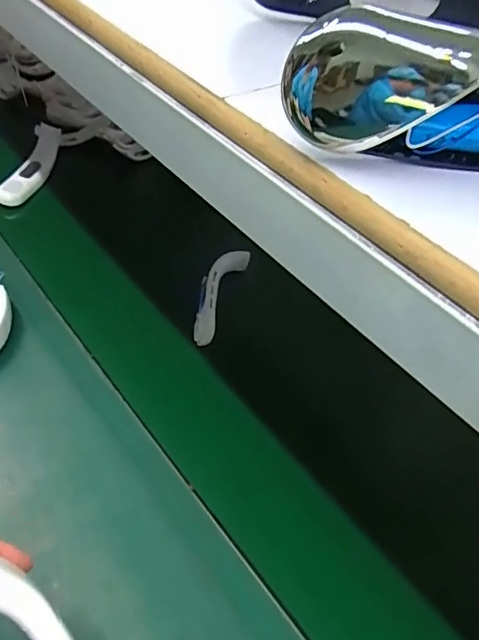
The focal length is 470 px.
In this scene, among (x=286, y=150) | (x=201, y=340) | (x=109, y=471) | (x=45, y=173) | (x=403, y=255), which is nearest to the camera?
(x=403, y=255)

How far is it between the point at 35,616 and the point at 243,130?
0.284m

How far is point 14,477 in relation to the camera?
53.7cm

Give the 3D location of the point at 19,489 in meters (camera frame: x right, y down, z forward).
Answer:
(-0.259, 0.199, 0.530)

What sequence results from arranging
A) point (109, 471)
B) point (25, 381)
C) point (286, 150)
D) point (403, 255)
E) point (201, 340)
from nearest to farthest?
point (403, 255) < point (286, 150) < point (109, 471) < point (25, 381) < point (201, 340)

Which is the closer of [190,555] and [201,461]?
[190,555]

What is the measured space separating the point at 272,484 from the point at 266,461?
3.3 cm

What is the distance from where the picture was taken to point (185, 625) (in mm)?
523

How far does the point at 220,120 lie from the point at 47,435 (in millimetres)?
472

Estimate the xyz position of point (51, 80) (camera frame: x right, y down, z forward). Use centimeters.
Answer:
(-47.7, -60.5, 118.0)

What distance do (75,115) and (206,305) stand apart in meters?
0.651

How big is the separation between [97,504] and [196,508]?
12.1 centimetres

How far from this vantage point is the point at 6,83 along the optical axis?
115.4 cm

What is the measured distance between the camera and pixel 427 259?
18.5 centimetres

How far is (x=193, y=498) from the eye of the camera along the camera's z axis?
0.576 meters

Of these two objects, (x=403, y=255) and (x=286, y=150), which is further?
(x=286, y=150)

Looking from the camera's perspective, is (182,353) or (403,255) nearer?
(403,255)

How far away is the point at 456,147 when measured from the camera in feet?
0.699

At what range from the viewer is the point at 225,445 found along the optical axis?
28.21 inches

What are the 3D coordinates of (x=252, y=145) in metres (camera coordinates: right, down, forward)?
(0.006, -0.085, 0.232)

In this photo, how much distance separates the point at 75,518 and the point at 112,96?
0.441 m

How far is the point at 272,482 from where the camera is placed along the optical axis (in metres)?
0.686

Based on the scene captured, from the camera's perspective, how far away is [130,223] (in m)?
1.032
